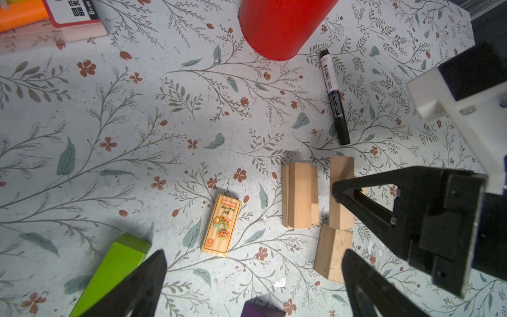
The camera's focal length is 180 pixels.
- If you're looking at the lime-green block located at 115,263 in the image and want to look at the dragon-printed block located at 220,226 next, which way do you shift your gaze, right or left?
[A] left [B] right
- B
- In the camera's image, would moving the lime-green block located at 115,263 straight to the left head it toward the dragon-printed block located at 220,226?
[A] no [B] yes
- A
